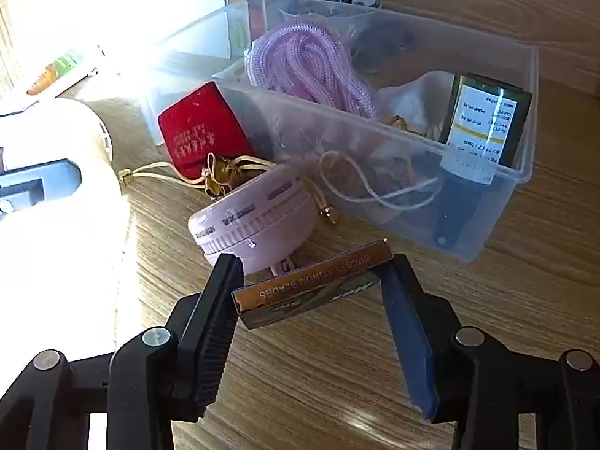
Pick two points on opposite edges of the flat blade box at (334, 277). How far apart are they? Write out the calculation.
True span ≈ 4.6 cm
Edges: (237, 313), (393, 257)
Apparent span = √((393 - 237)² + (313 - 257)²) = 166 px
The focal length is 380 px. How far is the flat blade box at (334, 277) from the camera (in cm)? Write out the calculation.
Depth = focal length × true span / apparent span = 380 × 4.6 / 166 = 10.5 cm
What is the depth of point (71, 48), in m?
0.397
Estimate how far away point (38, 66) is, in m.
0.384
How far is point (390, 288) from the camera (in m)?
0.103
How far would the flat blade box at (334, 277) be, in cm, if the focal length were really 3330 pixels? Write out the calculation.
Depth = focal length × true span / apparent span = 3330 × 4.6 / 166 = 92.3 cm
